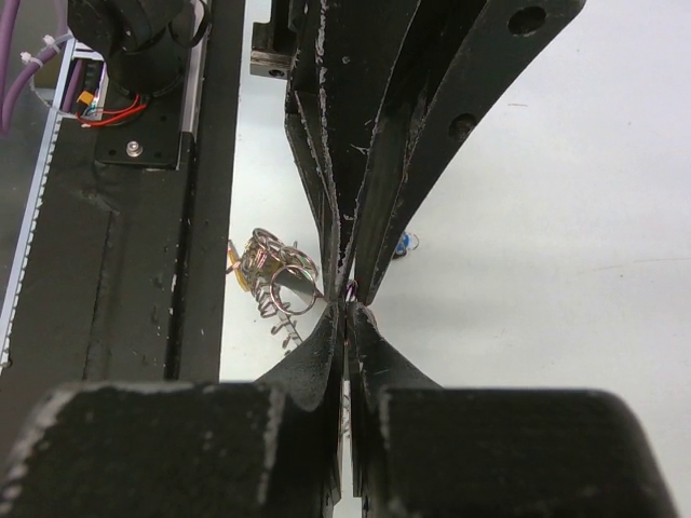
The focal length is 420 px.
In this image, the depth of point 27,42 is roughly 41cm.
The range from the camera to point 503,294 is 41cm.
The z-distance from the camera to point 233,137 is 42cm.
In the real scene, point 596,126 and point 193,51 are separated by 47cm, point to point.
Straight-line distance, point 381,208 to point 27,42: 47cm.
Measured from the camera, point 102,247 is 36cm away.
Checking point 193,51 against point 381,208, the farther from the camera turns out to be point 193,51.
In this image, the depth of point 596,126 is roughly 50cm.
